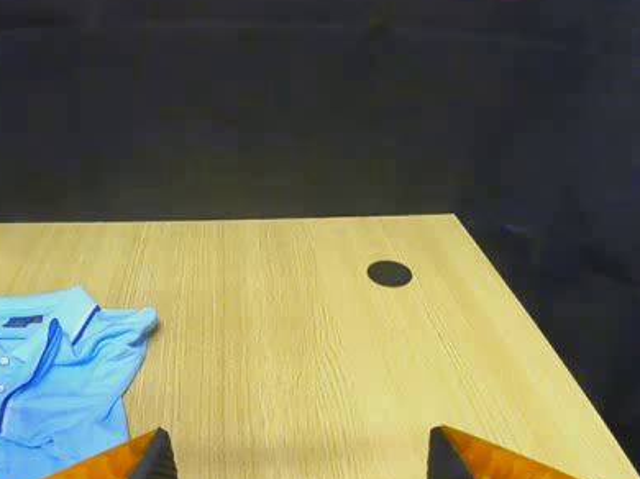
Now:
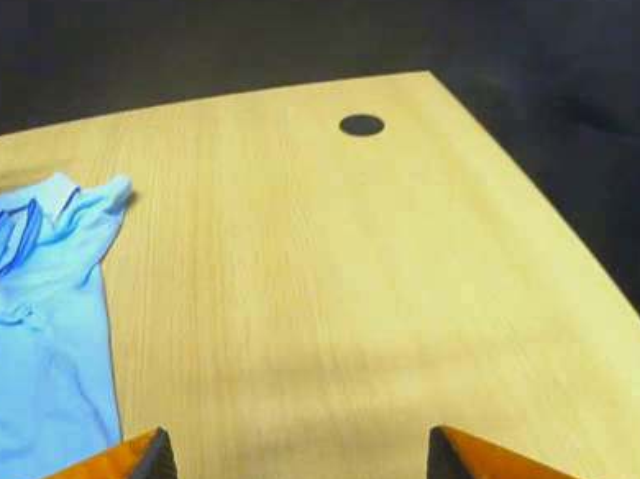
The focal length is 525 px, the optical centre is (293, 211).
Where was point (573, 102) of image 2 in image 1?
[592, 251]
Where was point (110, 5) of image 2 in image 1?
[151, 112]
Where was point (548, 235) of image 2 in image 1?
[564, 406]
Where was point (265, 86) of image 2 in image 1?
[293, 211]
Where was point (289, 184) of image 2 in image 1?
[316, 333]
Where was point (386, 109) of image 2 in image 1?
[413, 251]
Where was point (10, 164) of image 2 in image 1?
[23, 268]
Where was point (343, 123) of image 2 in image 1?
[371, 265]
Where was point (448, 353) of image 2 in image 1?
out of view
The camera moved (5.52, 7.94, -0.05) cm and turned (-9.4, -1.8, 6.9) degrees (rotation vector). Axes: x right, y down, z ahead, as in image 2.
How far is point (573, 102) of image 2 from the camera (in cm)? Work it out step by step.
In image 1: (592, 251)
Lens distortion: too large to triangulate
Depth ≈ 67.5 cm
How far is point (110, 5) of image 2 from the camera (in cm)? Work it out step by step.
In image 1: (151, 112)
Lens distortion: too large to triangulate
Depth ≈ 58.4 cm
